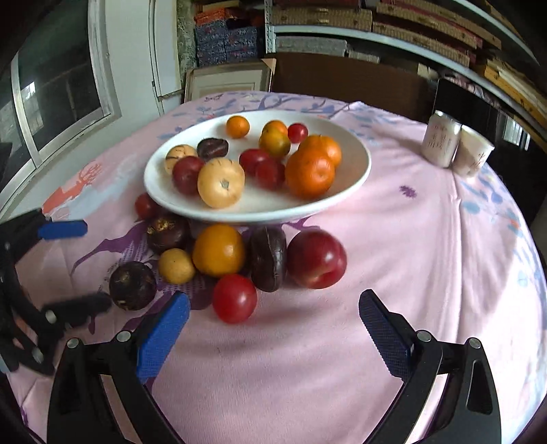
Depth estimate for the pink patterned cloth at pixel (427,256), please. Measure in mm.
155 millimetres.
what is distance of the can at pixel (441,138) to the camera
Measure in mm.
236 millimetres.
quick q: the big red plum at pixel (316,258) under 60 millimetres from the cam? Write 1 for yes and 0 for no.
0
Report the point-to-point distance between the pink patterned cloth at pixel (427,256) and the white plate at pixel (345,191). Measure in mm.
101 millimetres.
Which is the more distant of the white plate at pixel (345,191) and the dark purple fruit at pixel (132,285)?
The white plate.
Estimate how far from the lens the red tomato at pixel (234,298) is. Measure in mm.
115 millimetres.
